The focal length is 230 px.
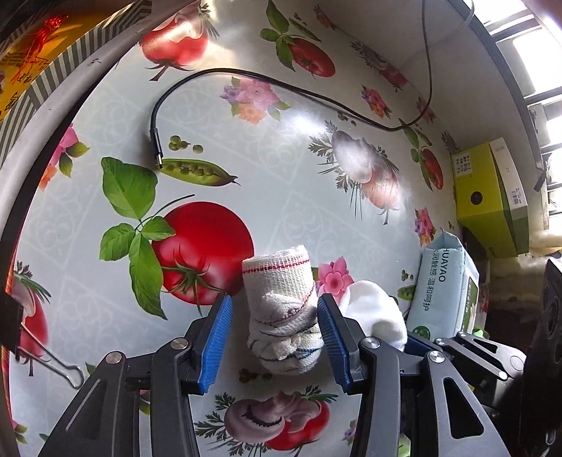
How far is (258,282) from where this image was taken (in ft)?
0.402

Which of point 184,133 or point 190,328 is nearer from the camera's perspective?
point 190,328

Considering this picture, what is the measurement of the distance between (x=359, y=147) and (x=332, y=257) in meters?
0.121

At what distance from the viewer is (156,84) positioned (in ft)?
0.434

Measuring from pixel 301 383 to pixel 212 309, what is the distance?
0.372 feet

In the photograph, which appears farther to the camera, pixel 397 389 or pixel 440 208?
pixel 440 208

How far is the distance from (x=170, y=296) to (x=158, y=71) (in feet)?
0.557

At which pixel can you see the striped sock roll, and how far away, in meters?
(280,308), 0.113 meters

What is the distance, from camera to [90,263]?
10.7 cm

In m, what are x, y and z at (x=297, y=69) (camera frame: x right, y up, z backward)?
(0.019, 0.171, -0.203)

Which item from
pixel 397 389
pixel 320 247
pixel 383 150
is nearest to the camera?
pixel 397 389

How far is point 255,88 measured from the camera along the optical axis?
177mm

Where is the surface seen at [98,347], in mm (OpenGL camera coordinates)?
(-120, -76, -99)

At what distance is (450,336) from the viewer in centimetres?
16.1

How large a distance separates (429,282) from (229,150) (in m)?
0.235

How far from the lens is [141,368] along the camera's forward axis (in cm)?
6.0

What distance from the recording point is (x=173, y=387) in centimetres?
5.1

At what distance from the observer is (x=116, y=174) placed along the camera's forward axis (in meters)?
0.121
